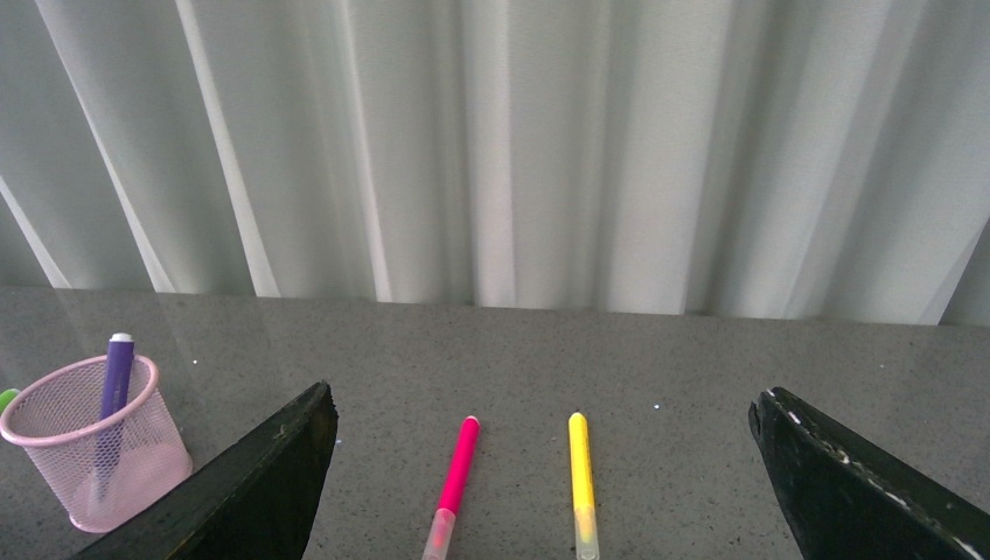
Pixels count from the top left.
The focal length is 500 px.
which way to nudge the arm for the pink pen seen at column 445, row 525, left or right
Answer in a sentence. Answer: Relative to the end effector, the pink pen seen at column 445, row 525 falls on the left.
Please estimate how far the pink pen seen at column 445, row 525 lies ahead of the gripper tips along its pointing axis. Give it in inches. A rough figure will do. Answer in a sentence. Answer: Counting only the direction the gripper points, the pink pen seen at column 445, row 525 is ahead of the jaw tips by 6 inches.
